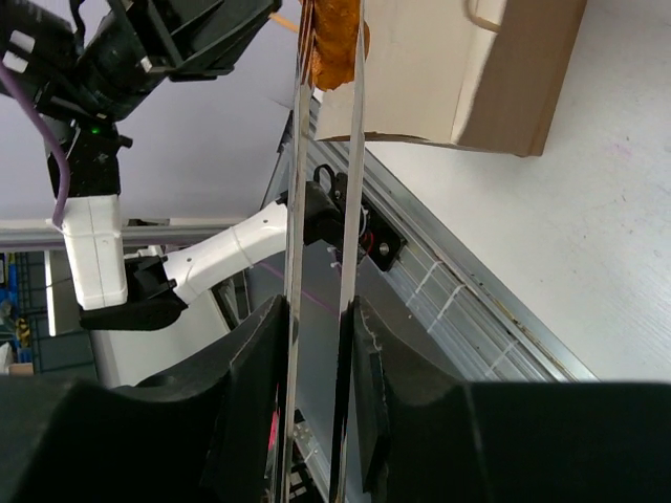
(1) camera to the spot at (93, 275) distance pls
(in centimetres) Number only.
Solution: 47.4
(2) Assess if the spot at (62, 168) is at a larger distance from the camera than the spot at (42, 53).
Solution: yep
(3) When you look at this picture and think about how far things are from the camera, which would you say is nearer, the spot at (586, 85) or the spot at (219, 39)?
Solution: spot at (219, 39)
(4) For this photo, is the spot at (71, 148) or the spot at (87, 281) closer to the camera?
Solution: spot at (71, 148)
